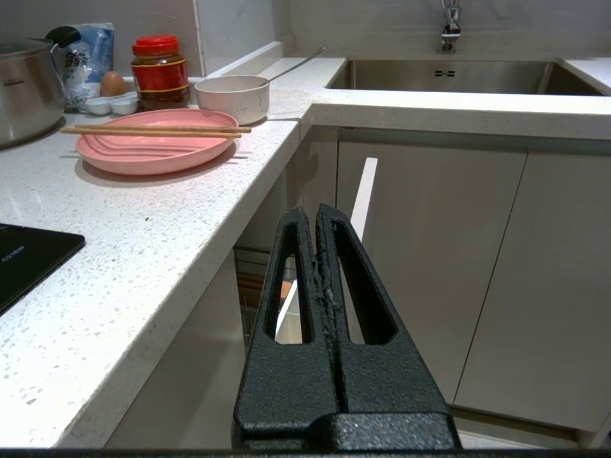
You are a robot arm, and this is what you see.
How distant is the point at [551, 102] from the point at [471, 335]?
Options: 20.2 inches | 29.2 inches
20.2 inches
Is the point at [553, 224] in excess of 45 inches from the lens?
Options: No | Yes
No
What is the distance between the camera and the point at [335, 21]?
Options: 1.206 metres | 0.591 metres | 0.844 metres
1.206 metres
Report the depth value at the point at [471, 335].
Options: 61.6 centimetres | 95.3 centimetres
95.3 centimetres
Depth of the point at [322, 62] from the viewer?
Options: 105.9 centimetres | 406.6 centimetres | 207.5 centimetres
105.9 centimetres
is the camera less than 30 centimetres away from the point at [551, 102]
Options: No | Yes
No
